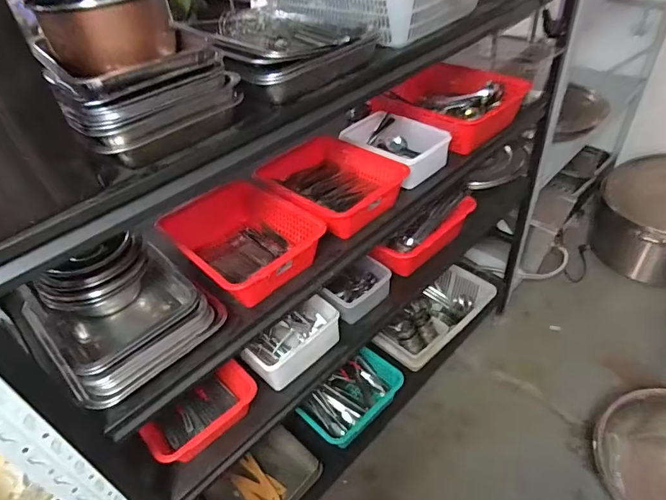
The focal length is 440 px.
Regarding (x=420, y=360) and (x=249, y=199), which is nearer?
(x=249, y=199)

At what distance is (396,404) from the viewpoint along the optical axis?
171.6 centimetres

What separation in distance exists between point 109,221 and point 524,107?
46.13 inches

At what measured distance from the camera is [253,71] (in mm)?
628

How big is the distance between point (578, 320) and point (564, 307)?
0.085m

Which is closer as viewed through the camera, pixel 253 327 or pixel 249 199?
pixel 253 327

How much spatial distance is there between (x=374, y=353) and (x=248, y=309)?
0.841 m

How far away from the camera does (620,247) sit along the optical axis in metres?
2.136

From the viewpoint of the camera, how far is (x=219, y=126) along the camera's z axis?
1.985 feet

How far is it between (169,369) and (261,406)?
0.332 metres

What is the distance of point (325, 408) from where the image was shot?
1.473 meters

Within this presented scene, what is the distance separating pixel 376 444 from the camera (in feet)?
5.899

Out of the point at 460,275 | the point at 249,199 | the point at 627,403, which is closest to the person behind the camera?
the point at 249,199

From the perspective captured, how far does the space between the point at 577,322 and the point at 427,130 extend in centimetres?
143.4

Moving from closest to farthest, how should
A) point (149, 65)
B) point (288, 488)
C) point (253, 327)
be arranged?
point (149, 65)
point (253, 327)
point (288, 488)

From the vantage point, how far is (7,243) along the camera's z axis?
46.1 cm

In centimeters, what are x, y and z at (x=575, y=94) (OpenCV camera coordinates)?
(97.7, -62.3, 177.4)

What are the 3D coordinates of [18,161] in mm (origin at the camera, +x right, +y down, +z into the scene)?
(-783, -220, 1104)

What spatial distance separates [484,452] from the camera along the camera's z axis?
154.6cm

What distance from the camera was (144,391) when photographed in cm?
70.3

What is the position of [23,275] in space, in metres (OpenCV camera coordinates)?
(-0.342, 0.029, 0.488)

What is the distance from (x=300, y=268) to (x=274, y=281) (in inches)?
2.29
